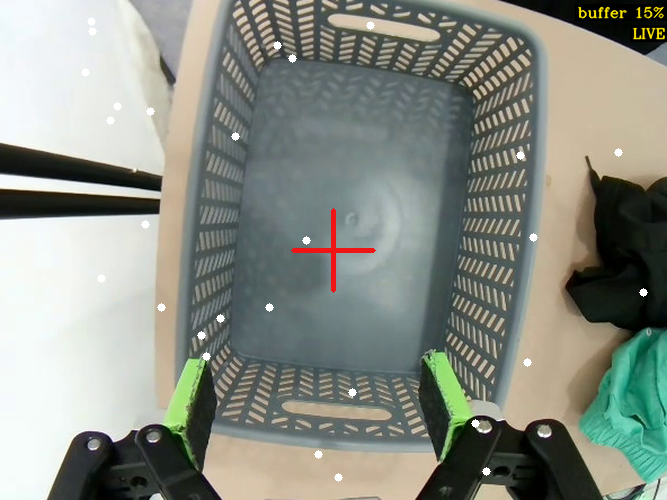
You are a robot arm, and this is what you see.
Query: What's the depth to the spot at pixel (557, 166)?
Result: The depth of the spot at pixel (557, 166) is 0.370 metres.
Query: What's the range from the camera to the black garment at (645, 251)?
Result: The estimated depth of the black garment at (645, 251) from the camera is 0.301 metres.
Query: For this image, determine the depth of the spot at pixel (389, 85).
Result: Along the camera's viewing axis, the spot at pixel (389, 85) is 0.354 metres out.
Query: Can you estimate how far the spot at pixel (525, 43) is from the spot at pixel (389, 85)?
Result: From the spot at pixel (389, 85) to the spot at pixel (525, 43) it is 0.140 metres.
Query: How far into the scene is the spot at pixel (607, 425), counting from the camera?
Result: From the lens, the spot at pixel (607, 425) is about 0.335 metres away.
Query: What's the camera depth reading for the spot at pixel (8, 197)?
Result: From where the picture was taken, the spot at pixel (8, 197) is about 0.249 metres away.
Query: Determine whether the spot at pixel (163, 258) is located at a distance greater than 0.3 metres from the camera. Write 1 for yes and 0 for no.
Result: 1
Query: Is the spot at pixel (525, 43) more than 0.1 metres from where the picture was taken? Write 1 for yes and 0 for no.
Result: 1
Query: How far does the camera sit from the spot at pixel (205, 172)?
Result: By my estimate, the spot at pixel (205, 172) is 0.251 metres from the camera.
